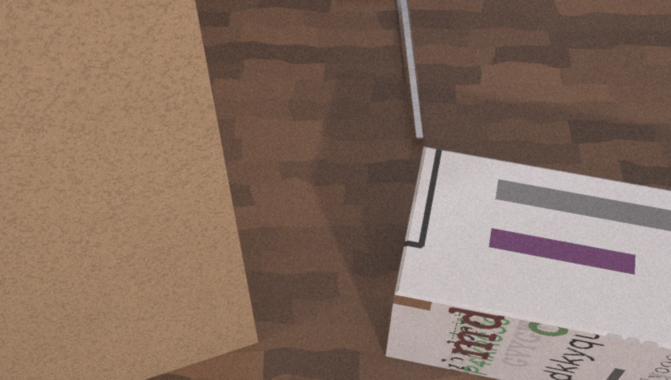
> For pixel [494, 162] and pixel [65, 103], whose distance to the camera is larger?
pixel [494, 162]
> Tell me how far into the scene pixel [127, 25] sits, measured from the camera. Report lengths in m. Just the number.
0.133
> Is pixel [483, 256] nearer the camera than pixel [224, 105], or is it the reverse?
pixel [483, 256]
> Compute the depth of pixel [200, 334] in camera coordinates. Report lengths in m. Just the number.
0.230
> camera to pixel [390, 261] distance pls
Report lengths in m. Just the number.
0.261
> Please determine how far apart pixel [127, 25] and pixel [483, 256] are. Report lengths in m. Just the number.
0.114
